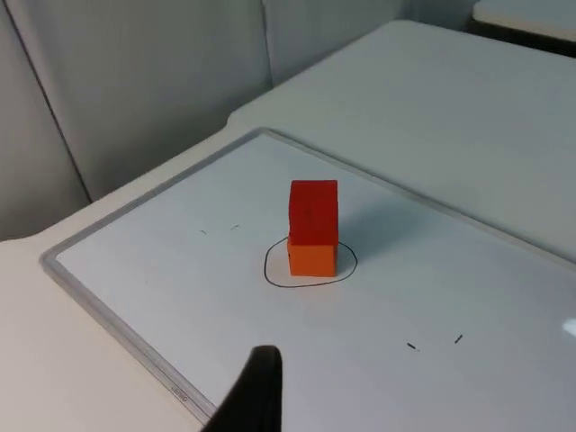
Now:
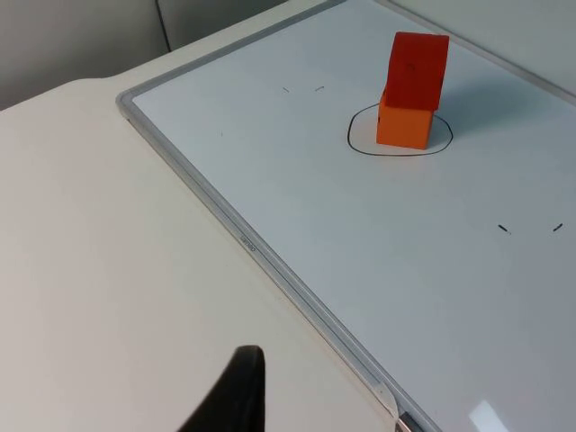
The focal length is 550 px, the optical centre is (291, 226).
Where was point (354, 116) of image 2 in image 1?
[268, 250]
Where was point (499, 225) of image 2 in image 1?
[407, 343]
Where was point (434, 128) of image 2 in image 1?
[339, 256]
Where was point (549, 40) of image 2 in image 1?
[429, 161]
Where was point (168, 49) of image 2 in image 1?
[88, 199]
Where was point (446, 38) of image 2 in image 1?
[334, 181]
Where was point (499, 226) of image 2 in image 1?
[407, 344]
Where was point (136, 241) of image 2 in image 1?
[67, 407]
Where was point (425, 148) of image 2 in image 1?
[334, 275]
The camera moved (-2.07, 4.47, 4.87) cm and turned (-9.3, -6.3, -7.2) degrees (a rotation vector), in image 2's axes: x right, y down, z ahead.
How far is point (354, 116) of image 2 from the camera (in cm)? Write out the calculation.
In image 1: (268, 250)
Lens distortion: small
With the camera's turn undone = (268, 250) rotated by (9.3, 6.3, 7.2) degrees = (331, 161)
Disparity in y = 161 - 116 = 45 px
Pixels from centre = 161 - 226 = -65 px
Depth = (focal length · move down - pixels from centre · move ahead) / disparity = (550 · 4.47 - (-65) · 4.87) / 45 = (2458.5 - (-316.55)) / 45 = 2775.05 / 45 = 61.7 cm
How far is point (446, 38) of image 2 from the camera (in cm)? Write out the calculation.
In image 1: (334, 181)
Lens distortion: small
With the camera's turn undone = (334, 181) rotated by (9.3, 6.3, 7.2) degrees = (409, 98)
Disparity in y = 98 - 38 = 60 px
Pixels from centre = 98 - 226 = -128 px
Depth = (focal length · move down - pixels from centre · move ahead) / disparity = (550 · 4.47 - (-128) · 4.87) / 60 = (2458.5 - (-623.36)) / 60 = 3081.86 / 60 = 51.4 cm
